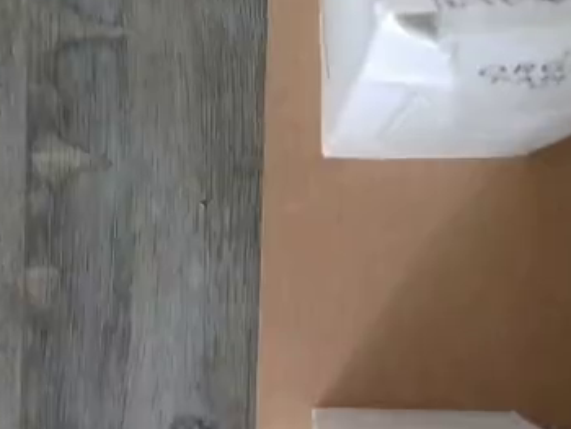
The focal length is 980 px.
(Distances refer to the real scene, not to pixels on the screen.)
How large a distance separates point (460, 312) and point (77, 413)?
0.158 m

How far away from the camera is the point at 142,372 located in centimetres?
38.3

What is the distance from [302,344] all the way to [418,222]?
54 mm

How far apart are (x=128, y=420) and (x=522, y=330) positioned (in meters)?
0.158

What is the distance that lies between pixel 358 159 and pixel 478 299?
60 millimetres

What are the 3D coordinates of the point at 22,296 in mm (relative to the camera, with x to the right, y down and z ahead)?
(-101, 31, 382)

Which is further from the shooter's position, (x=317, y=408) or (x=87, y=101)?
(x=87, y=101)

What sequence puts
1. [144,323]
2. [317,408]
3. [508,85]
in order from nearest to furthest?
1. [508,85]
2. [317,408]
3. [144,323]

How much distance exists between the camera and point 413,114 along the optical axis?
21.5 cm

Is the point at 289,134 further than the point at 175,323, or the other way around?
the point at 175,323

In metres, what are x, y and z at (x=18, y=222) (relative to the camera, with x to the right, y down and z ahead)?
(-0.103, 0.003, 0.384)

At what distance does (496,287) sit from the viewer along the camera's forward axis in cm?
31.5

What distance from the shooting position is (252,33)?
0.391m

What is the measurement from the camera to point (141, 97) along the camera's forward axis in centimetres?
38.8

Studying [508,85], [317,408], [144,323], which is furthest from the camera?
[144,323]

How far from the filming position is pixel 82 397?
15.01 inches

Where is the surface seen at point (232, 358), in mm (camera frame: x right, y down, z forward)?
(-21, 56, 384)

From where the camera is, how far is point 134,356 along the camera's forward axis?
38.3 cm

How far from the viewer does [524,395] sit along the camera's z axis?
1.027ft

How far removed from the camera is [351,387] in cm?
31.4

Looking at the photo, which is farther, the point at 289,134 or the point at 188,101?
the point at 188,101

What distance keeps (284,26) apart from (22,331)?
0.520ft

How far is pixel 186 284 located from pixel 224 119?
66 mm
